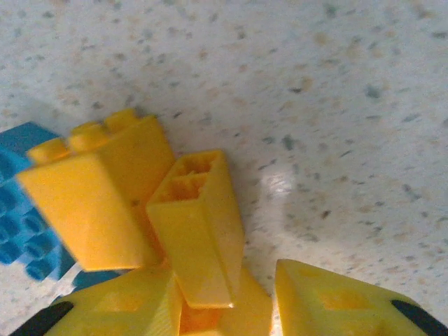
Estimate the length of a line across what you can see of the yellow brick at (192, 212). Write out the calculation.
Real span ≈ 4.9 cm
Opposite edges: (179, 159), (217, 307)
Span in pixels = √((217 - 179)² + (307 - 159)²) = 153 px
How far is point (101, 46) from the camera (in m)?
0.085
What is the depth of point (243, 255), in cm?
11.3
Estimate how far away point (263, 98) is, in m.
0.081
